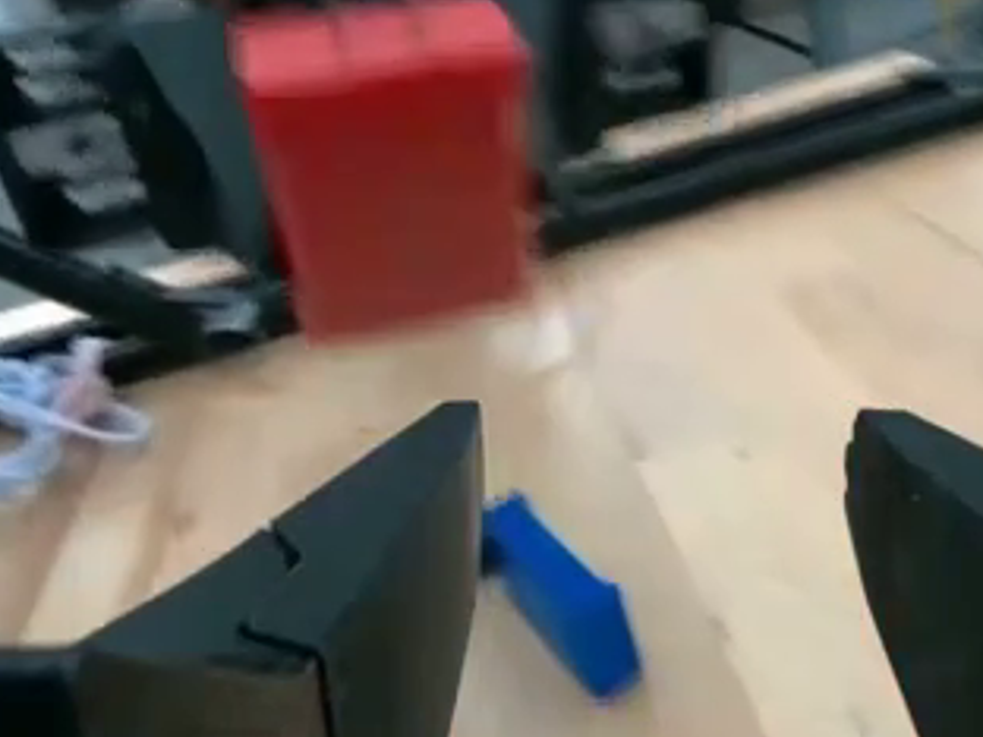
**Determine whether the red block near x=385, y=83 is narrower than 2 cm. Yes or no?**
No

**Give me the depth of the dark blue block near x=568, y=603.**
The dark blue block near x=568, y=603 is at a depth of 28.2 cm.

